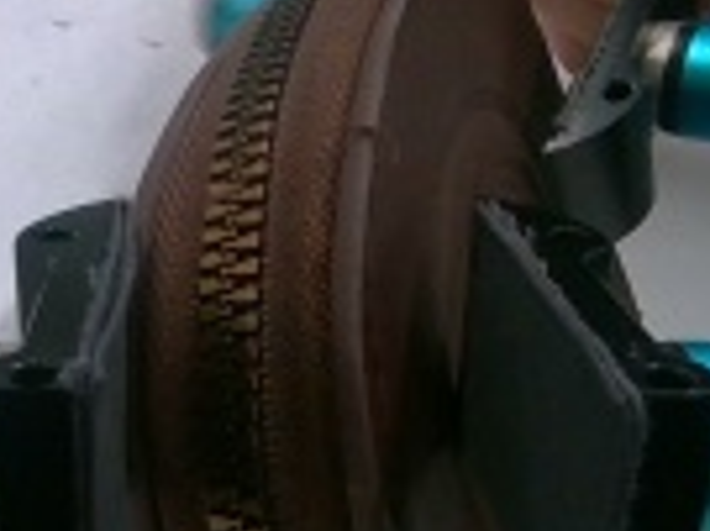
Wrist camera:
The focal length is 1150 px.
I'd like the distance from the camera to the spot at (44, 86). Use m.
0.21 m.
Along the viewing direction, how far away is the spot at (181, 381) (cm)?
9 cm.
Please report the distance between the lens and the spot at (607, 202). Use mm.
158 mm.
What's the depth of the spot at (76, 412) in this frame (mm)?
75 mm.
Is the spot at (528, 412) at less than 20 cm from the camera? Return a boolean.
True
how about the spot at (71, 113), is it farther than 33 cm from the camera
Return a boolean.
False
